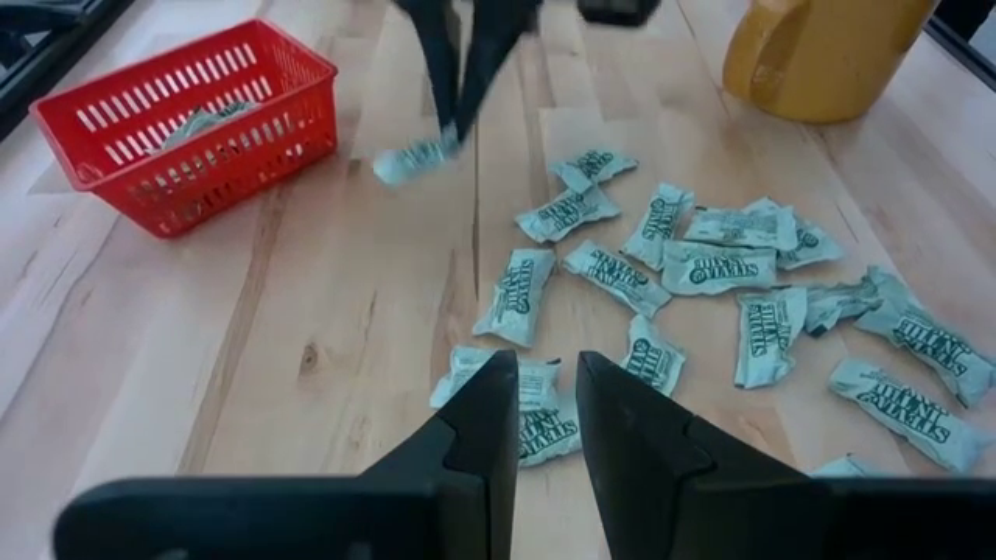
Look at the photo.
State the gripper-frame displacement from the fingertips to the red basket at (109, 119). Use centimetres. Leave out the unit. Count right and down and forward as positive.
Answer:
-26.6, -4.6, 24.3
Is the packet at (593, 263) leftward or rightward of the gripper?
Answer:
right
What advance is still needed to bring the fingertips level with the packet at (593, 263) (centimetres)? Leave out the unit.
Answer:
15.4
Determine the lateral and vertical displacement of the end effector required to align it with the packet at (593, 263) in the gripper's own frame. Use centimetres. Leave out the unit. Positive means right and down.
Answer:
3.7, 2.4
